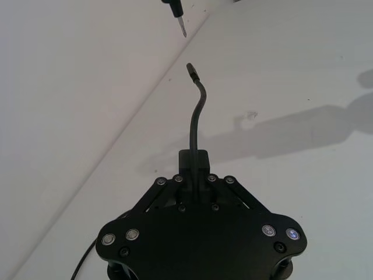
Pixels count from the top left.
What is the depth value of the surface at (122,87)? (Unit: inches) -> 21.2 inches
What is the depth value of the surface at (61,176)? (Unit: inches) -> 18.2 inches
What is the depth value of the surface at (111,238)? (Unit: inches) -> 3.9 inches
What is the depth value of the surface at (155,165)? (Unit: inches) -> 16.0 inches
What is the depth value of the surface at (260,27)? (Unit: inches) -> 20.7 inches
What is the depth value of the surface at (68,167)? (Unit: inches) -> 18.6 inches
